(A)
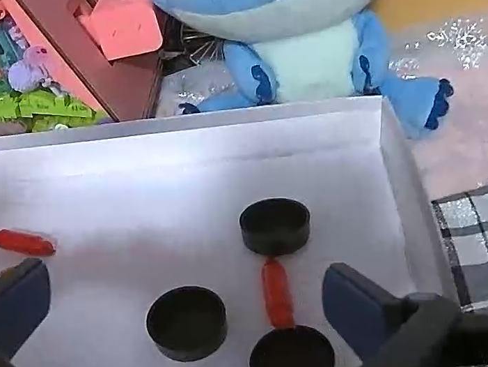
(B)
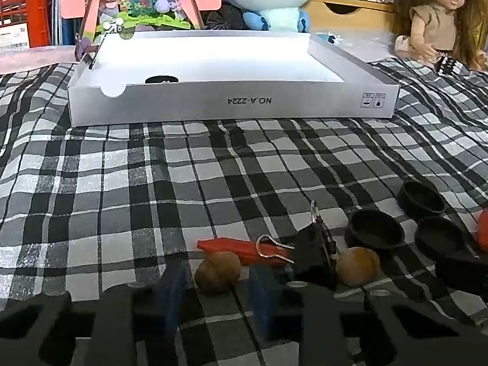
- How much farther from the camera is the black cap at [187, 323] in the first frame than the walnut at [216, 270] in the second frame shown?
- 4.3 centimetres.
